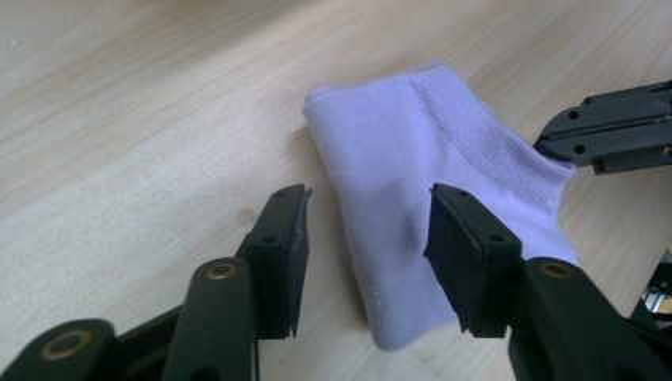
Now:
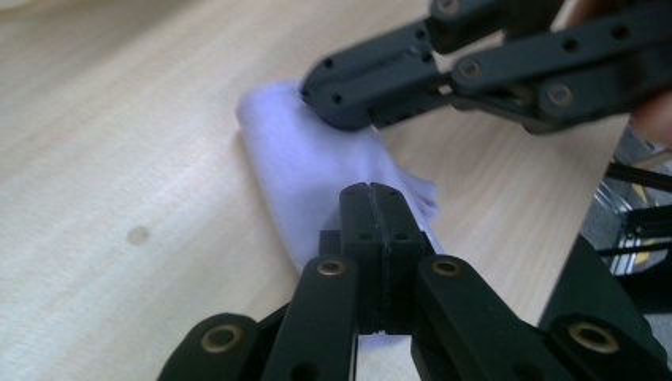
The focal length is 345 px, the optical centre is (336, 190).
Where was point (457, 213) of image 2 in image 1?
hidden
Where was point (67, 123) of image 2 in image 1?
[196, 99]
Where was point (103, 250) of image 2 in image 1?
[214, 225]
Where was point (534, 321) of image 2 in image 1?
hidden
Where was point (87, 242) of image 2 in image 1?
[201, 215]
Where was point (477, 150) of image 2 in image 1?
hidden
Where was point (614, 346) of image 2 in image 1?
on the gripper
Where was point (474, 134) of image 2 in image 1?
hidden
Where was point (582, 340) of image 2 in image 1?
on the gripper
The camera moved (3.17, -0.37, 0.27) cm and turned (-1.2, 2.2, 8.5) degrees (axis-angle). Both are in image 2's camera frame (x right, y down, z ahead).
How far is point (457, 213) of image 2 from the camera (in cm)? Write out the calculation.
In image 1: hidden, so can't triangulate
Depth ≈ 16.0 cm
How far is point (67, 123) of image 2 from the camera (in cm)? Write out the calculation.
In image 1: (196, 99)
Lens distortion: small
With the camera's turn undone = (196, 99) rotated by (1.2, -2.2, -8.5) degrees = (167, 113)
Disparity in x = 167 − 67 = 100 px
Pixels from centre = 167 − 336 = -169 px
Depth = (focal length × move right − pixels from centre × move ahead) ÷ disparity = (345 × 3.17 − (-169) × 0.27) ÷ 100 = (1093.65 − (-45.63)) ÷ 100 = 1139.28 ÷ 100 = 11.4 cm
